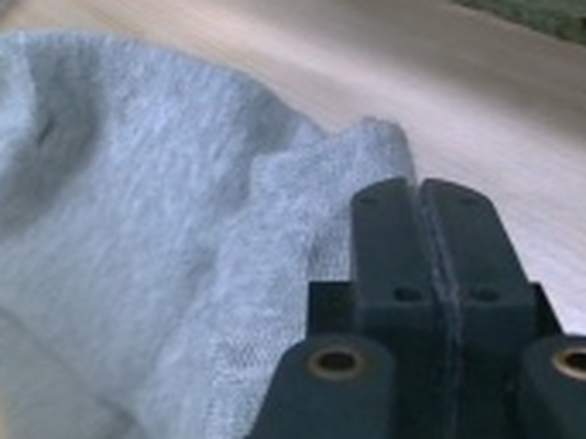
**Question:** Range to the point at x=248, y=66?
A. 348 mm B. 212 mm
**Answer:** B

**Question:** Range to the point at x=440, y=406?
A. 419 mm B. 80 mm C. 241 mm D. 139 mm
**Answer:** B

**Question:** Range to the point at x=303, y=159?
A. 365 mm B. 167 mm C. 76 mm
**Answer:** B

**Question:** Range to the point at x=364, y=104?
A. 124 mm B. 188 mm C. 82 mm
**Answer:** B

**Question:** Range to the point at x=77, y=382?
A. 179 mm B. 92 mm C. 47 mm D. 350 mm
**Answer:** A

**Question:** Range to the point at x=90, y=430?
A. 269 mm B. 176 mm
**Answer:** B

